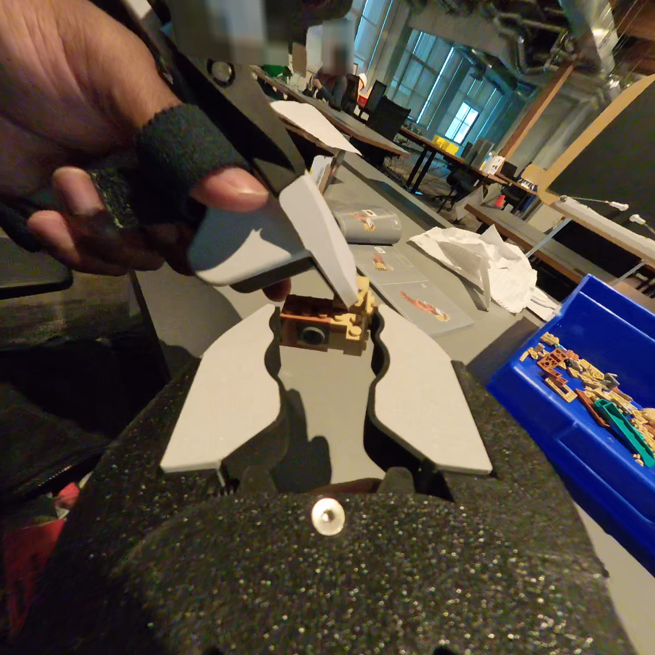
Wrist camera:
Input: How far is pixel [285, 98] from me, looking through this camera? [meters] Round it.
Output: about 3.07 meters
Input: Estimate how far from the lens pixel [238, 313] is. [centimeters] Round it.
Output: about 24 centimeters
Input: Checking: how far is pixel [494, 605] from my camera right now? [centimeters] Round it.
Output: about 4 centimeters
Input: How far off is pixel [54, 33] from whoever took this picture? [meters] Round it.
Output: about 0.08 meters
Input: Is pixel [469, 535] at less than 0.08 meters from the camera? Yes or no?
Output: yes
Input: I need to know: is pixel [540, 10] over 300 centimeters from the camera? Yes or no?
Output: yes
